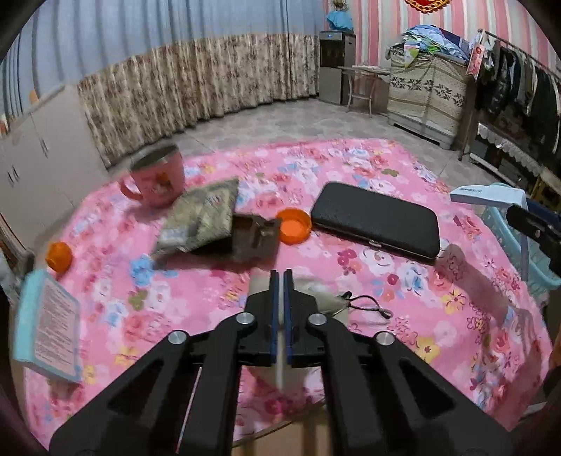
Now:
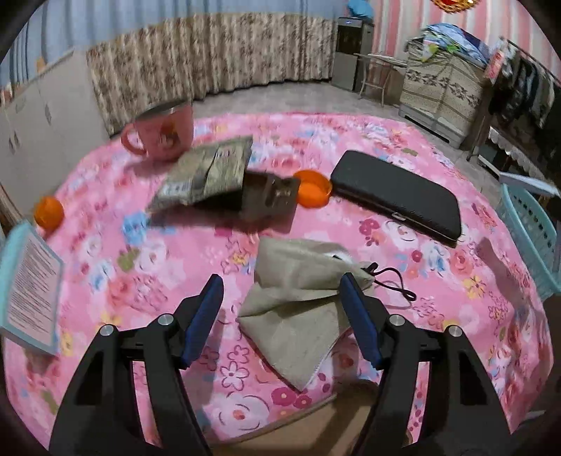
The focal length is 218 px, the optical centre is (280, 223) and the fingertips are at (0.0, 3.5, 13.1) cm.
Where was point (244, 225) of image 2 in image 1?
[235, 266]
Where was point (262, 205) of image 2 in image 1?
[249, 247]
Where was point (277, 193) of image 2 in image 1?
[262, 233]
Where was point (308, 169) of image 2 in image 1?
[290, 207]
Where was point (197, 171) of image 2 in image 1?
[190, 218]
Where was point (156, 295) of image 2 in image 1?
[166, 329]
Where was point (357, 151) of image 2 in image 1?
[336, 182]
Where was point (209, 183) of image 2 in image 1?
[201, 229]
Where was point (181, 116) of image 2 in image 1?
[172, 166]
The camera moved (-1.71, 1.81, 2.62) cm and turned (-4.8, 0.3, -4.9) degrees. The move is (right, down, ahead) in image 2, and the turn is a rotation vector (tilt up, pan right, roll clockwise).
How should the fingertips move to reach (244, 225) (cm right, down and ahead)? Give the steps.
Same point in image 1: (235, 266)
Lens distortion: too large to triangulate
Estimated depth ≈ 18.2 cm
Right of the camera = (x − centre x) × depth ÷ focal length = (244 − 280) × 18.2 ÷ 218 = -3.0 cm
Down from the camera = (y − centre y) × depth ÷ focal length = (225 − 223) × 18.2 ÷ 218 = 0.2 cm
From the fingertips = (right, down, depth) − fingertips = (-3.0, 0.2, 18.2) − (0.0, 3.5, 13.1) = (-3.0, -3.3, 5.1) cm
Between the fingers? no
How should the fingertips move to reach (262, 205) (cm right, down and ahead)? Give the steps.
Same point in image 1: (249, 247)
Lens distortion: small
Without the rotation = (249, 247) rotated by (4.8, -0.3, 4.9) degrees = (247, 226)
Disparity in y = 226 − 205 = 21 px
Pixels from centre = 226 − 223 = 3 px
Depth = (focal length × move down − pixels from centre × move ahead) ÷ disparity = (218 × 1.81 − 3 × 2.62) ÷ 21 = (394.58 − 7.86) ÷ 21 = 386.72 ÷ 21 = 18.4 cm
Right of the camera = (x − centre x) × depth ÷ focal length = (262 − 280) × 18.4 ÷ 218 = -1.5 cm
Down from the camera = (y − centre y) × depth ÷ focal length = (205 − 223) × 18.4 ÷ 218 = -1.5 cm
From the fingertips = (right, down, depth) − fingertips = (-1.5, -1.5, 18.4) − (0.0, 3.5, 13.1) = (-1.5, -5.0, 5.3) cm
Between the fingers? no
